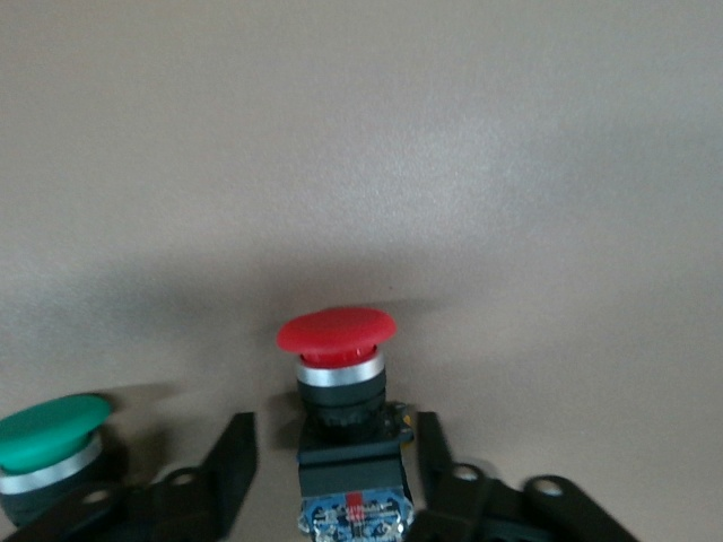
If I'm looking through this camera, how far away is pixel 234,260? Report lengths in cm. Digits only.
16.2

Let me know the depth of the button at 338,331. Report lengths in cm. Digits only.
14.6

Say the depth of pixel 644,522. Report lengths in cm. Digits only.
17.4

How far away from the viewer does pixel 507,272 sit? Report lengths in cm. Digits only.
16.5

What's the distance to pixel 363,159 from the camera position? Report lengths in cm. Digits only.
16.0

